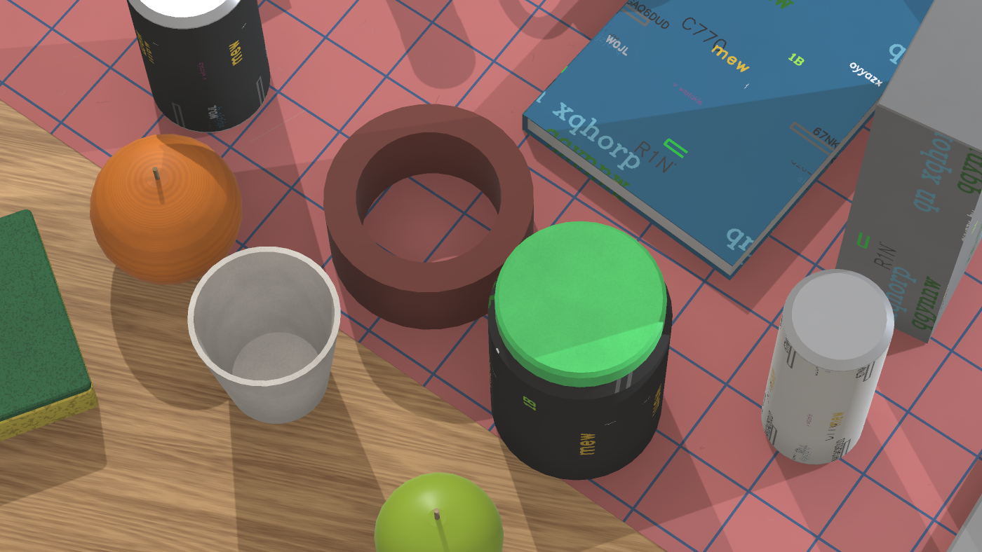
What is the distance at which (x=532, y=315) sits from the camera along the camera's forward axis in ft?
4.070

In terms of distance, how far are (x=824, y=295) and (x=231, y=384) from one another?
296mm

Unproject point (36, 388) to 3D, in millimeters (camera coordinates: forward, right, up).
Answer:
(1343, -233, -58)

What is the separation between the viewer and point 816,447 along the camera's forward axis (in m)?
1.326

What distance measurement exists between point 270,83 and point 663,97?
218 mm

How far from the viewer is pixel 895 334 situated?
54.43 inches

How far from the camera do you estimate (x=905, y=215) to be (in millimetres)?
1272

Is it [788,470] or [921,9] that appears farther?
[921,9]

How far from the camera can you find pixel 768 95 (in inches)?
55.98

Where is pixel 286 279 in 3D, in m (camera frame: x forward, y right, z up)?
(1.340, -0.105, -0.002)

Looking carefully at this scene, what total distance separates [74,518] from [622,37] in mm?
395

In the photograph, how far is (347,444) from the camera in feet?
4.466

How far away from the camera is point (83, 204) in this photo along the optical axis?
142.1 centimetres

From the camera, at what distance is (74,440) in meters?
1.364

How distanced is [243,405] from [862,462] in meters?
0.320
